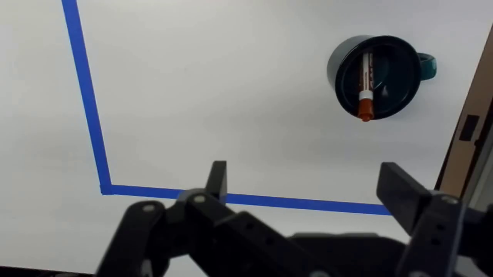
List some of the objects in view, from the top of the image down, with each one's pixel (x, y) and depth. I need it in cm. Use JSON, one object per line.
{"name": "dark green mug", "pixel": [399, 70], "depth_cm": 38.0}
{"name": "orange and white marker", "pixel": [365, 108], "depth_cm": 35.4}

